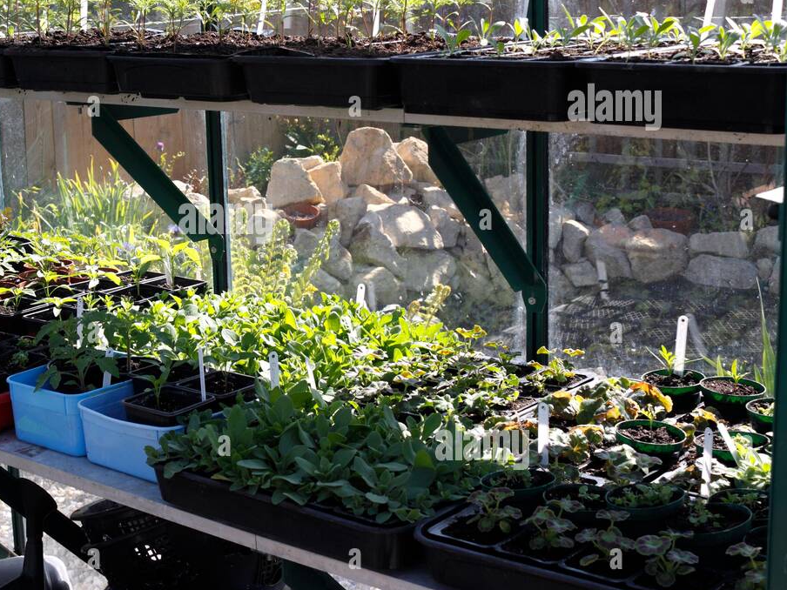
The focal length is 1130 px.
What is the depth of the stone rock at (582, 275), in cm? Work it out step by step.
Edge pixels: (564, 273), (597, 273)
True size ~ 8.4 cm
Apparent size = 597 - 564 = 33 px
Distance from the camera = focal length * true size / apparent size = 1130 * 8.4 / 33 = 287.6 cm
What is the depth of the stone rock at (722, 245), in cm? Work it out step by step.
Edge pixels: (689, 241), (748, 246)
True size ~ 13.9 cm
Apparent size = sqrt((748 - 689)**2 + (246 - 241)**2) = 59 px
Distance from the camera = focal length * true size / apparent size = 1130 * 13.9 / 59 = 266.2 cm
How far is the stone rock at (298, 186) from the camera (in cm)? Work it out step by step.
Edge pixels: (265, 194), (321, 194)
True size ~ 17.1 cm
Apparent size = 321 - 265 = 56 px
Distance from the camera = focal length * true size / apparent size = 1130 * 17.1 / 56 = 345.1 cm
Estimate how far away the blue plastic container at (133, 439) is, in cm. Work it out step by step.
Edge pixels: (78, 405), (160, 439)
True size ~ 19.1 cm
Apparent size = sqrt((160 - 78)**2 + (439 - 405)**2) = 89 px
Distance from the camera = focal length * true size / apparent size = 1130 * 19.1 / 89 = 242.5 cm
